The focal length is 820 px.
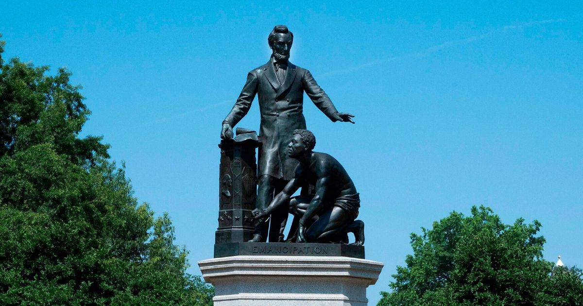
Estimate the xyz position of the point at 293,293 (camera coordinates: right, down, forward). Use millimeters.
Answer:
(21, 1776, 10336)

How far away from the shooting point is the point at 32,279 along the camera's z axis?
16125 millimetres

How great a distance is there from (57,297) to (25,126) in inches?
553

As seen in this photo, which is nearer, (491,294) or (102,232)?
(491,294)

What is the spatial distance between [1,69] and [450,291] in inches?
725

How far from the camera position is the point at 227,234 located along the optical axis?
10914 millimetres

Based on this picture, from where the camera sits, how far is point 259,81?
11836mm

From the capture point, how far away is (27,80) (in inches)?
1180

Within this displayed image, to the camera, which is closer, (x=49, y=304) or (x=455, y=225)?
(x=49, y=304)

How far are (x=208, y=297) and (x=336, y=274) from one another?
4339 centimetres

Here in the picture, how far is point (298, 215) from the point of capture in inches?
437

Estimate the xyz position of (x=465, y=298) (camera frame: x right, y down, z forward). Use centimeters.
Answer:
(383, 321, 1802)

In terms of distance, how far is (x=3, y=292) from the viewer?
15.6m

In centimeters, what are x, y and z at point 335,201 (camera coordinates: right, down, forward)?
(60, 66, 1109)

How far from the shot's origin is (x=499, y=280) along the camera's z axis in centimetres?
1770

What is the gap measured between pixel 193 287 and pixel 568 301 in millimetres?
32248

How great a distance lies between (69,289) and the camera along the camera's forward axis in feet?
51.1

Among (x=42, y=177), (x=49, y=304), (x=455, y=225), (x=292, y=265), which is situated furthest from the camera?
(x=455, y=225)

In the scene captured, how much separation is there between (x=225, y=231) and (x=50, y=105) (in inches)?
818

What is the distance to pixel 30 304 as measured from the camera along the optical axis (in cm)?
1507

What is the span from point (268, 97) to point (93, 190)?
17.7 m

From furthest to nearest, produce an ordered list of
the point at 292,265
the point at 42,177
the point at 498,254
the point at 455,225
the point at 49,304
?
1. the point at 455,225
2. the point at 42,177
3. the point at 498,254
4. the point at 49,304
5. the point at 292,265

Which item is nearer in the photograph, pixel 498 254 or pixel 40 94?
pixel 498 254
